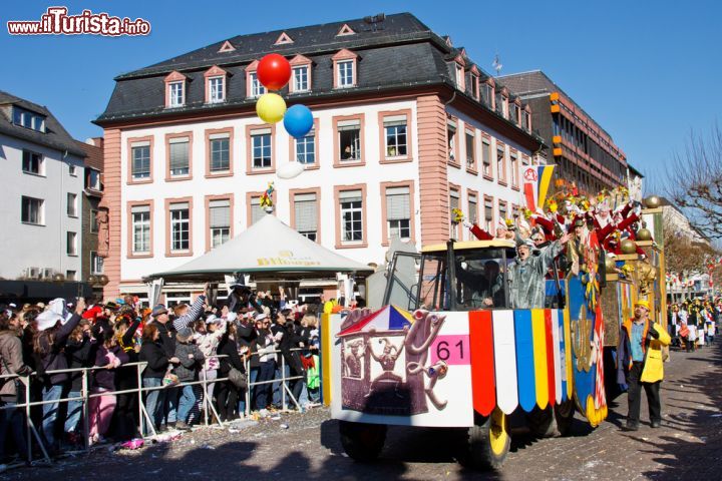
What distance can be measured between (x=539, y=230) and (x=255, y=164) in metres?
25.7

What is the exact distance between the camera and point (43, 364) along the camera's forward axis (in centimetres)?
1024

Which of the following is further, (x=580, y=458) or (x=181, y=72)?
(x=181, y=72)

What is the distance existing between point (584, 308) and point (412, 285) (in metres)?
2.47

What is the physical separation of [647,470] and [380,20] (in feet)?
107

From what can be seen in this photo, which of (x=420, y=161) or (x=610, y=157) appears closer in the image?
(x=420, y=161)

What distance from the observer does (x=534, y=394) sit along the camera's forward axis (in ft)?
28.6

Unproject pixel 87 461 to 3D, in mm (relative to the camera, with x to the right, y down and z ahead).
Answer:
(-3283, 2656, 9914)

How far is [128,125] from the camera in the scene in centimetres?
3788

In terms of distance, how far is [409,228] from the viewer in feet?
110

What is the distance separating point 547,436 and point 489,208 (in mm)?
29186

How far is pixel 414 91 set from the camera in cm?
3369

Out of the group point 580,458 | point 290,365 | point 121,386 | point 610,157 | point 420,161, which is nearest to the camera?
point 580,458

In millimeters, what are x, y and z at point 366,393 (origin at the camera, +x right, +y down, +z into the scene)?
(58, 1614, 8711)

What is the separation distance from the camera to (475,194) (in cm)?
3762

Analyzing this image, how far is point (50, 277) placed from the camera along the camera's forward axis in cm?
4409

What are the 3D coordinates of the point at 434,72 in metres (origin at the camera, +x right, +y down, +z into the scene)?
(3.00, -6.84, 33.59)

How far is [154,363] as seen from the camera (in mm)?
11586

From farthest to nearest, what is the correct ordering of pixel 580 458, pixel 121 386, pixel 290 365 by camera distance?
pixel 290 365 > pixel 121 386 > pixel 580 458

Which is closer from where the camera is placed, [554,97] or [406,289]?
[406,289]

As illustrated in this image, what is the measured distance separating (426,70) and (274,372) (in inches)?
867

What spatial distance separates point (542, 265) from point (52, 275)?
130 ft

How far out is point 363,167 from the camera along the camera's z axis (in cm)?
3441
